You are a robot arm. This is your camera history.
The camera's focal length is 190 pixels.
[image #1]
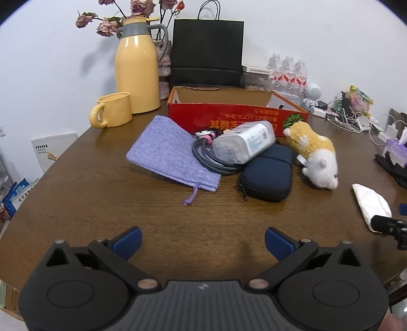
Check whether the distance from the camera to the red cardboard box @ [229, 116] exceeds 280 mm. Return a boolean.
True
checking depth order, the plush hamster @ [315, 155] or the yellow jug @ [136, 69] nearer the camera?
The plush hamster.
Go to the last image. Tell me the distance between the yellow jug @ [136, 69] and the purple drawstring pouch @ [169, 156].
Around 371 mm.
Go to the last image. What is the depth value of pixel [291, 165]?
Around 274 mm.
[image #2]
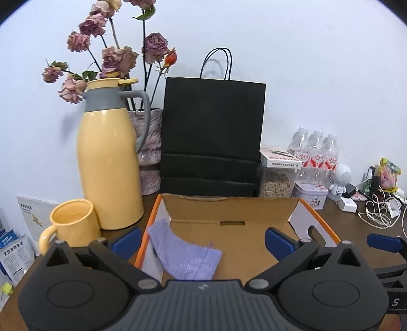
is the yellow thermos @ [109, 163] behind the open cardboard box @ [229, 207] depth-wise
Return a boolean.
False
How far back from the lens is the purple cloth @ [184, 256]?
Around 315 mm.
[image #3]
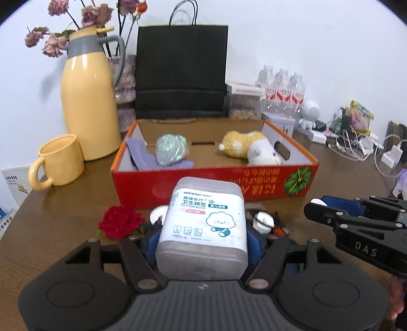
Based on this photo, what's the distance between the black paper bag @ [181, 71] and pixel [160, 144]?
Around 256 mm.
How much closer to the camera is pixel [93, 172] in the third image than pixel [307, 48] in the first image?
239 mm.
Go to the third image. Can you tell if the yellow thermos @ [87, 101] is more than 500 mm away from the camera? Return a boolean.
False
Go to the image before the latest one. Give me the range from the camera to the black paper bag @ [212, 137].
Around 467 mm.
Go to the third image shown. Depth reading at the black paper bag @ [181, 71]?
Around 454 mm.
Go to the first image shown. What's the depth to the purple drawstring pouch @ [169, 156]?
Around 266 mm.
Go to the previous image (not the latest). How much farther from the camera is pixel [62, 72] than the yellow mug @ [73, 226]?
Around 76 mm.
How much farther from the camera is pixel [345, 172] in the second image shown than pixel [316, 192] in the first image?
263 mm.
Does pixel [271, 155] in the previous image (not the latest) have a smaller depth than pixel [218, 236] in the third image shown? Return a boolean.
False
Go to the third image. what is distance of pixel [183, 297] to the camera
Around 53 mm.
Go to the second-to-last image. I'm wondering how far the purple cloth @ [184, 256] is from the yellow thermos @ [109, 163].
Around 221 mm.
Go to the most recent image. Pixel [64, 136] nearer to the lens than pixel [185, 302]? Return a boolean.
False
